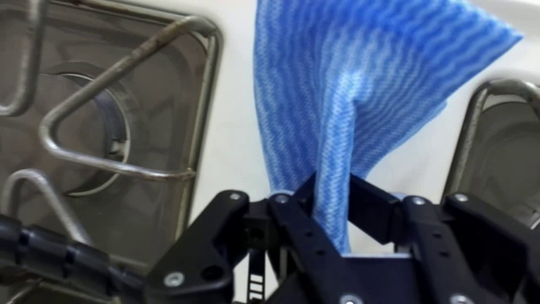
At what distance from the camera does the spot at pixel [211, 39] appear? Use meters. roughly 0.212 m
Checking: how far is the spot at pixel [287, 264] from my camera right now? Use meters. roughly 0.107 m
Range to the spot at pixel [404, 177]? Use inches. roughly 8.2 in
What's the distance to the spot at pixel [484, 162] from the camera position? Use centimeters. roughly 21.7 cm
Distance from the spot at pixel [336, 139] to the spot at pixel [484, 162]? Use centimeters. roughly 14.7 cm
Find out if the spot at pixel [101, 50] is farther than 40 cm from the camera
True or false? false
